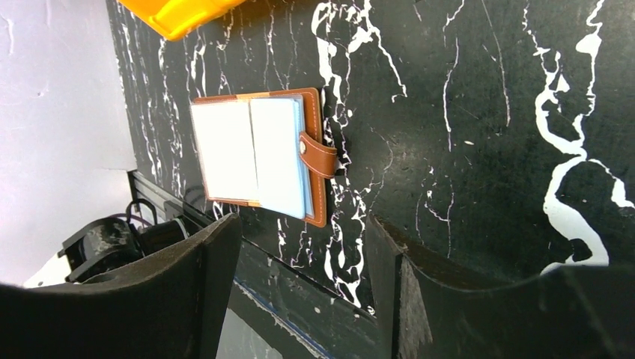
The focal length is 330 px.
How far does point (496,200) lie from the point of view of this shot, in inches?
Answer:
6.1 in
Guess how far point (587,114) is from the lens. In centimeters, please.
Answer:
12.4 cm
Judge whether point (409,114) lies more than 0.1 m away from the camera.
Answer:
yep
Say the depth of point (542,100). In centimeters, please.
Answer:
13.4 cm
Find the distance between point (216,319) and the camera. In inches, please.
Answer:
4.5 in
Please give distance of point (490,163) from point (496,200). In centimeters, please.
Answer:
1.8 cm
